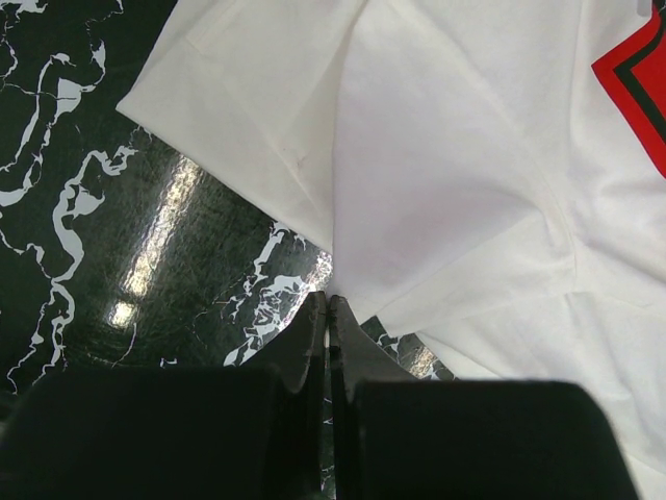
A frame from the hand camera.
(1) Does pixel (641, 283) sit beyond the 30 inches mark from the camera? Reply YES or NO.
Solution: NO
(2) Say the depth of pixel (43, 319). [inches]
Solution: 10.3 inches
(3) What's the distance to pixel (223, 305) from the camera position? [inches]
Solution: 10.9 inches
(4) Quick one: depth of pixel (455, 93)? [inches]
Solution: 10.0 inches
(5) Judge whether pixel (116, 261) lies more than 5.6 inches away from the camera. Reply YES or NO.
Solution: YES
